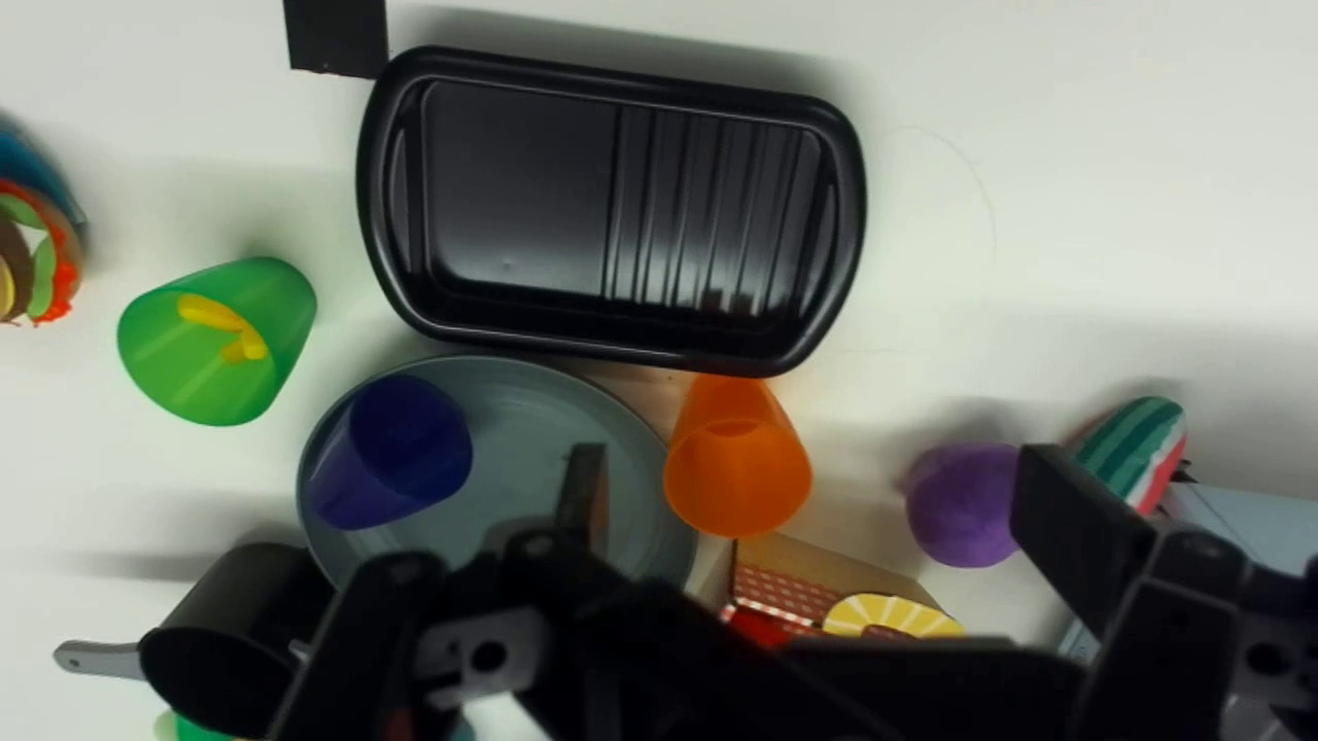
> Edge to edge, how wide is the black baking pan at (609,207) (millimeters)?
~149 millimeters
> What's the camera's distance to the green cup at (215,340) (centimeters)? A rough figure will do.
~42 centimeters
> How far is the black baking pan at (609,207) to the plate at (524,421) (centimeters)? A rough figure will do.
~15 centimeters
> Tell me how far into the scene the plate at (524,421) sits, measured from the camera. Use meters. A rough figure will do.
~0.47 meters
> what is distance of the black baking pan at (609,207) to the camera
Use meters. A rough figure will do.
~0.41 meters
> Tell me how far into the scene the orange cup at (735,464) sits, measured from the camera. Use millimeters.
~458 millimeters
